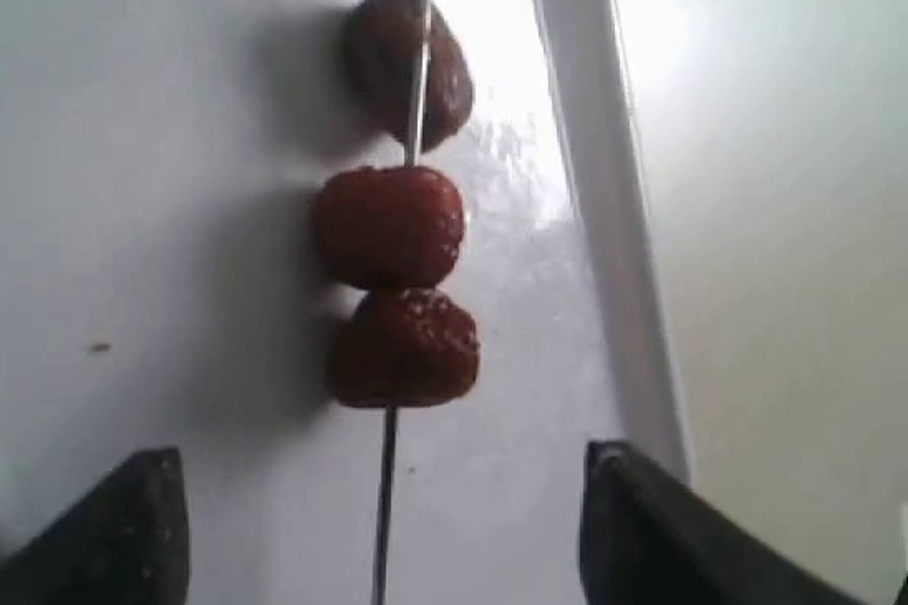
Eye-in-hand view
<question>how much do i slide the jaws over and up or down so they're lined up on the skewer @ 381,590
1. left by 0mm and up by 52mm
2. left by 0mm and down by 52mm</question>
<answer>2. left by 0mm and down by 52mm</answer>
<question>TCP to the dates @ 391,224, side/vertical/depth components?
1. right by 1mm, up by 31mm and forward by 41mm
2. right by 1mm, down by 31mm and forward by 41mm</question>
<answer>1. right by 1mm, up by 31mm and forward by 41mm</answer>
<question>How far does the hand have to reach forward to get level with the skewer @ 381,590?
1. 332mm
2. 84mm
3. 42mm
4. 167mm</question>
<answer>3. 42mm</answer>
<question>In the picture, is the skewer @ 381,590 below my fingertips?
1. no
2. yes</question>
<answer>2. yes</answer>
